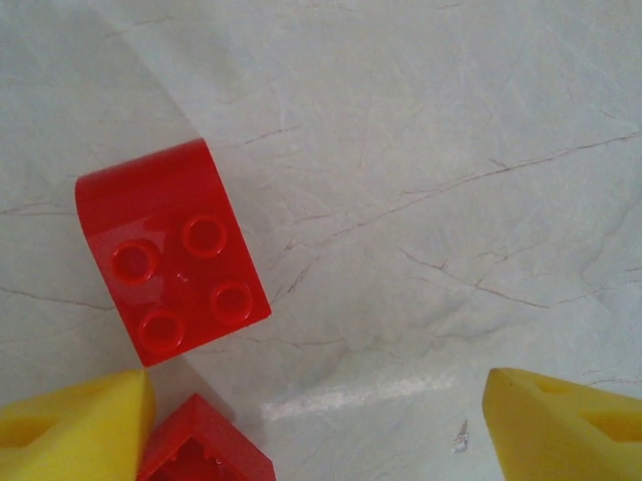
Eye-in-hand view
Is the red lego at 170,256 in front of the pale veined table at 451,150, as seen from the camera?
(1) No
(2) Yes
2
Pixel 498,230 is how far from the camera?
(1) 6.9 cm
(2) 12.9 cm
2
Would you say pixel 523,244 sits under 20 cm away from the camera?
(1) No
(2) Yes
2
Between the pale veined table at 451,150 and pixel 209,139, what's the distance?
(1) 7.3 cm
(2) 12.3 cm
1
